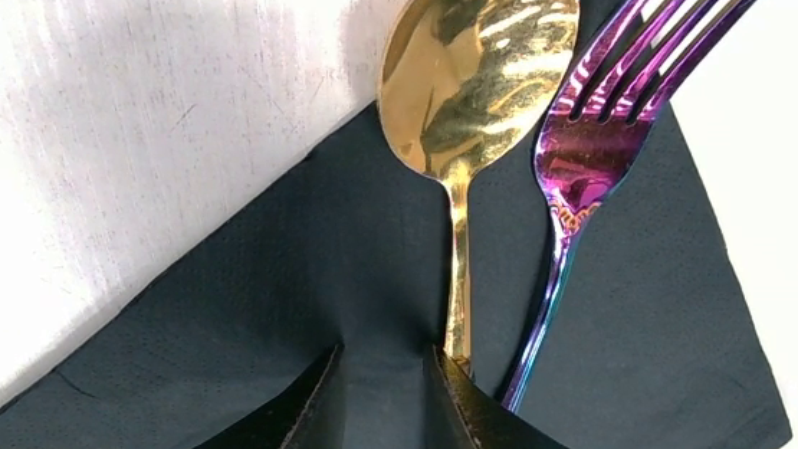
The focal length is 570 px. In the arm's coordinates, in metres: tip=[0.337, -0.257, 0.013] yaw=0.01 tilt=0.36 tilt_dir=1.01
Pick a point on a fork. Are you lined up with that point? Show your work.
Fork: at (604, 111)
Going straight down, the gripper lands at: (380, 351)
Gap right in the image ≈ 0.049 m
Gap up in the image ≈ 0.063 m
Image right, in the arm's axes = (cos(yaw), sin(yaw)) = (cos(0.01), sin(0.01)) = (1.000, 0.010)
Image up, in the arm's axes = (-sin(yaw), cos(yaw)) = (-0.010, 1.000)
Move = gap right × image right + gap up × image up = 0.049 × (1.000, 0.010) + 0.063 × (-0.010, 1.000) = (0.048, 0.063) m
Goal = tip + move = (0.337, -0.257) + (0.048, 0.063) = (0.385, -0.194) m
Length of the move = √(0.048² + 0.063²) = 0.079 m
Lined up (within 0.02 m)? 0.079 ≥ 0.02, so no
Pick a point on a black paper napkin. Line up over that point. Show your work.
Black paper napkin: at (652, 369)
Going straight down, the gripper lands at: (380, 351)
Gap right in the image ≈ 0.086 m
Gap up in the image ≈ -0.020 m
Image right, in the arm's axes = (cos(yaw), sin(yaw)) = (cos(0.01), sin(0.01)) = (1.000, 0.010)
Image up, in the arm's axes = (-sin(yaw), cos(yaw)) = (-0.010, 1.000)
Move = gap right × image right + gap up × image up = 0.086 × (1.000, 0.010) + (-0.020) × (-0.010, 1.000) = (0.086, -0.019) m
Goal = tip + move = (0.337, -0.257) + (0.086, -0.019) = (0.423, -0.276) m
Length of the move = √(0.086² + (-0.019)²) = 0.088 m
Already lined up (within 0.02 m)? 0.088 ≥ 0.02, so no
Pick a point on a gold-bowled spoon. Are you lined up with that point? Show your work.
Gold-bowled spoon: at (479, 49)
Going straight down, the gripper lands at: (380, 351)
Gap right in the image ≈ 0.018 m
Gap up in the image ≈ 0.077 m
Image right, in the arm's axes = (cos(yaw), sin(yaw)) = (cos(0.01), sin(0.01)) = (1.000, 0.010)
Image up, in the arm's axes = (-sin(yaw), cos(yaw)) = (-0.010, 1.000)
Move = gap right × image right + gap up × image up = 0.018 × (1.000, 0.010) + 0.077 × (-0.010, 1.000) = (0.017, 0.077) m
Goal = tip + move = (0.337, -0.257) + (0.017, 0.077) = (0.354, -0.180) m
Length of the move = √(0.017² + 0.077²) = 0.079 m
Lined up (within 0.02 m)? 0.079 ≥ 0.02, so no
